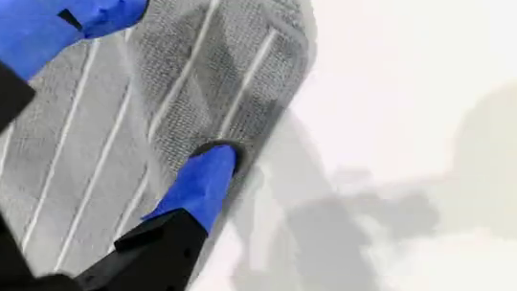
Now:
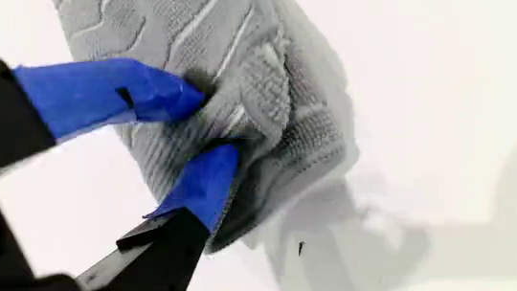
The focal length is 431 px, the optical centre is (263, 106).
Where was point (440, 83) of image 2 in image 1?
[297, 170]
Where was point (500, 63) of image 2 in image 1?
[332, 149]
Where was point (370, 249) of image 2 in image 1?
out of view
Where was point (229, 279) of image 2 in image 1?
out of view
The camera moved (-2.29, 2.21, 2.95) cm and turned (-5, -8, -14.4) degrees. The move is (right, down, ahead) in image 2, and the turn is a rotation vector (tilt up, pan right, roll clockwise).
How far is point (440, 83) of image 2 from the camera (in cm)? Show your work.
Match in image 1: (297, 170)
Lens distortion: small
Without the rotation = (297, 170) rotated by (5, 8, 14.4) degrees = (345, 147)
Shift in x = 345 − 440 = -95 px
Pixels from centre = 345 − 263 = 82 px
Depth = (focal length × move right − pixels from centre × move ahead) ÷ shift = (431 × (-2.29) − 82 × 2.95) ÷ (-95) = (-986.99 − 241.9) ÷ (-95) = -1228.89 ÷ (-95) = 12.9 cm
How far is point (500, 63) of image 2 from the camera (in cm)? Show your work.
Match in image 1: (332, 149)
Lens distortion: small
Without the rotation = (332, 149) rotated by (5, 8, 14.4) degrees = (386, 136)
Shift in x = 386 − 500 = -114 px
Pixels from centre = 386 − 263 = 123 px
Depth = (focal length × move right − pixels from centre × move ahead) ÷ shift = (431 × (-2.29) − 123 × 2.95) ÷ (-114) = (-986.99 − 362.85) ÷ (-114) = -1349.84 ÷ (-114) = 11.8 cm
